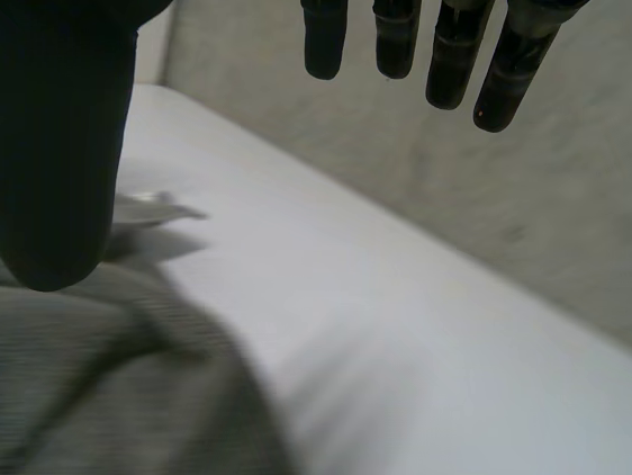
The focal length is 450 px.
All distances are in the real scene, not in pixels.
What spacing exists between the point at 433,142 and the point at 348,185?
17.0cm

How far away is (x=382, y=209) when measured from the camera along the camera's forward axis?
759 mm

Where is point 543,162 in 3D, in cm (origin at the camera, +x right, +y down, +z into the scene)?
(32.1, -10.6, 62.5)

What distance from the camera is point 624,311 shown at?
2.030ft

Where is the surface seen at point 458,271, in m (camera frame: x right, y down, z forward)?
(0.208, 0.050, 0.652)

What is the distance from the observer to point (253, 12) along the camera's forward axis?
0.810 m

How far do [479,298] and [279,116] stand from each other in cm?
48.6

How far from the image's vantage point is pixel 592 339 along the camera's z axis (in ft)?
2.009

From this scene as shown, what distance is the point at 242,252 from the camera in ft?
1.621

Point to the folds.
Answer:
(78,390)

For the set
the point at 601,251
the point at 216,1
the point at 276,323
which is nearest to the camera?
the point at 276,323

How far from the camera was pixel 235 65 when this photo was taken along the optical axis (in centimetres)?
85.9

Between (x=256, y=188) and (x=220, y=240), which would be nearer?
(x=220, y=240)

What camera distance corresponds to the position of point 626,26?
0.541 meters

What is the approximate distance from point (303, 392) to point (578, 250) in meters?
0.481

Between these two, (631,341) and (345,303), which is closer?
(345,303)

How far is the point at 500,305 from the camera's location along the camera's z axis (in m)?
0.605

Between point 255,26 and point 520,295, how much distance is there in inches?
25.65
